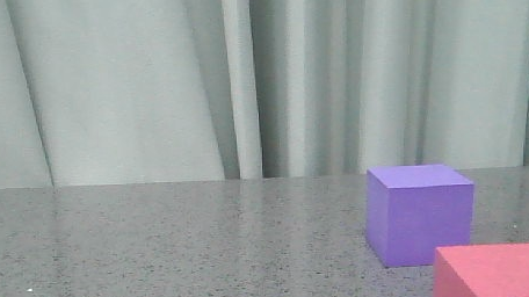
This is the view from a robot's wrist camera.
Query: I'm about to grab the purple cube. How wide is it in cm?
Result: 7.9
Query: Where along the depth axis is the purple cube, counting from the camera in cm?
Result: 39.5
